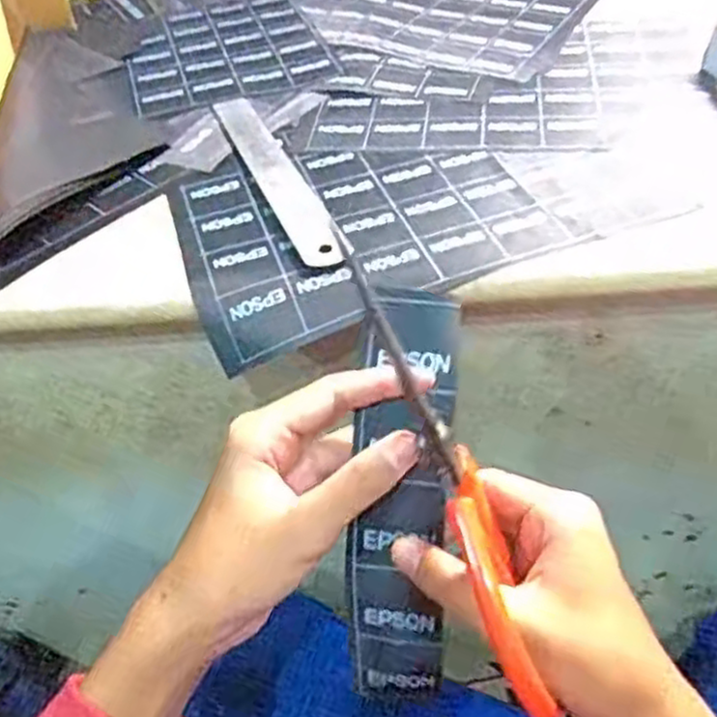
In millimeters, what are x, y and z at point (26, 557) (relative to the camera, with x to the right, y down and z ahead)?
(-329, 197, 746)

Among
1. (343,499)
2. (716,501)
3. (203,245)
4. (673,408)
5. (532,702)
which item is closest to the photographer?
(532,702)

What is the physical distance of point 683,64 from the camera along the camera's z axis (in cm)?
57.4

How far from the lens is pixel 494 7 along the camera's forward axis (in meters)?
0.673

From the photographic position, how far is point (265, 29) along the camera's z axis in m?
0.668

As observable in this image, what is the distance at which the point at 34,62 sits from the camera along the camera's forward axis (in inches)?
22.94

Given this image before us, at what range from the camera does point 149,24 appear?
716 millimetres

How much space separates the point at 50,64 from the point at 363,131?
10.11 inches

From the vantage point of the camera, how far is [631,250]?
0.415m

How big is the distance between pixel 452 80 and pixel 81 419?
37.7cm

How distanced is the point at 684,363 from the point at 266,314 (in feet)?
0.904

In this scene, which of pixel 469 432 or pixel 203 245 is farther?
pixel 469 432

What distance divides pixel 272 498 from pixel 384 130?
32.2cm

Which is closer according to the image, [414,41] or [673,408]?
[673,408]

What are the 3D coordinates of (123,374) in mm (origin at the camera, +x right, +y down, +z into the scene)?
(-159, 11, 509)

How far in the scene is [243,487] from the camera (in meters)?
0.306

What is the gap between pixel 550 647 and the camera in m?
0.286

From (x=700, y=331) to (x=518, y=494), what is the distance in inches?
8.40

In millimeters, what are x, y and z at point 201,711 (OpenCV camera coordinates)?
(-109, 246, 523)

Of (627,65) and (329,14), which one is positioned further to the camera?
(329,14)

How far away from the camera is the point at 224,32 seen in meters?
0.672

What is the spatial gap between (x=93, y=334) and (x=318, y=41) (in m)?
0.336

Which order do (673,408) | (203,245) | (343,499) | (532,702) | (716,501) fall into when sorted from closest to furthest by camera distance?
(532,702) → (343,499) → (203,245) → (673,408) → (716,501)
